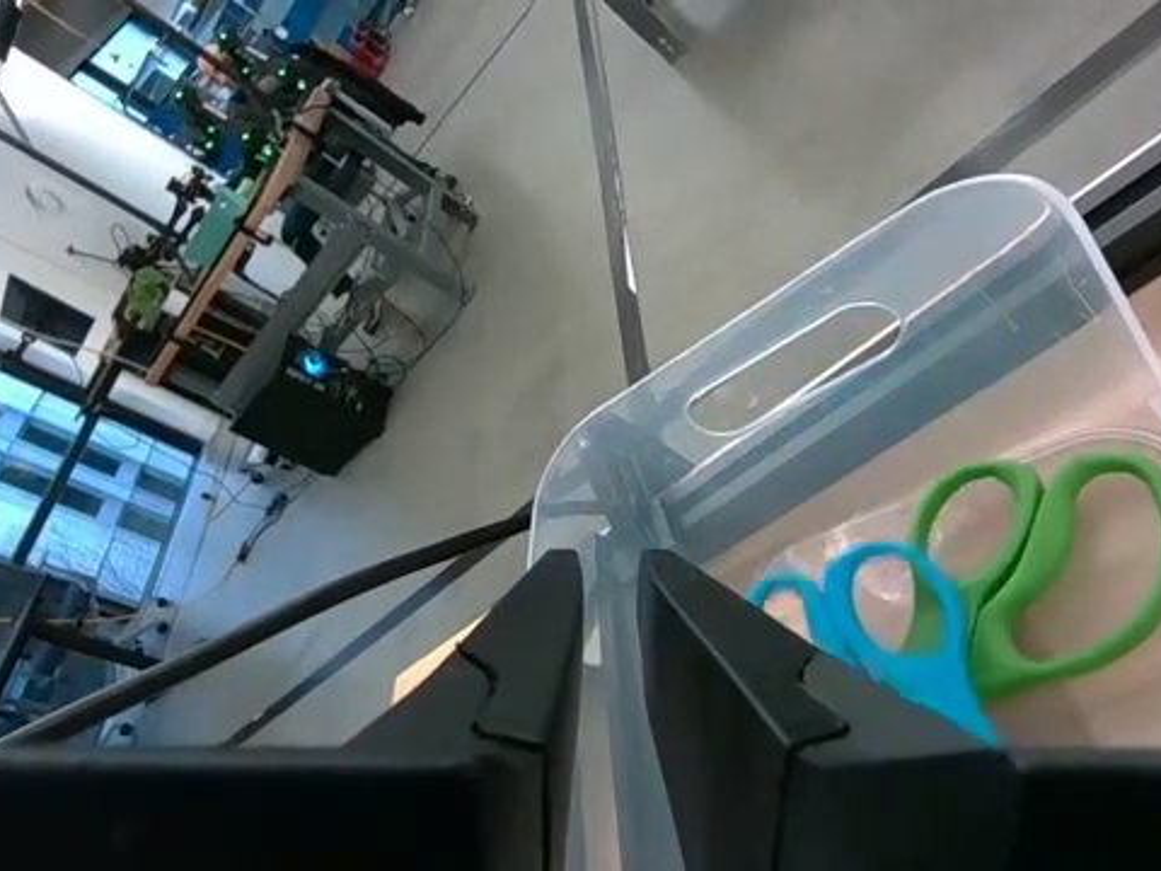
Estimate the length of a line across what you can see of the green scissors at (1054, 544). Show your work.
Real span ~ 5.0 cm
Edge pixels: (1035, 472), (1088, 671)
Span in the image = sqrt((1088 - 1035)**2 + (671 - 472)**2) = 206 px
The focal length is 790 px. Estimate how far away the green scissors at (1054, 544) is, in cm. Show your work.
Depth = focal length * real span / span in the image = 790 * 5.0 / 206 = 19.2 cm
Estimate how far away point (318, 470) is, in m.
3.299
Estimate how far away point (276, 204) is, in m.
2.792
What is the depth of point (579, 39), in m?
3.308
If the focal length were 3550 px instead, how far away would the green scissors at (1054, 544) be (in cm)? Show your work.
Depth = focal length * real span / span in the image = 3550 * 5.0 / 206 = 86.2 cm
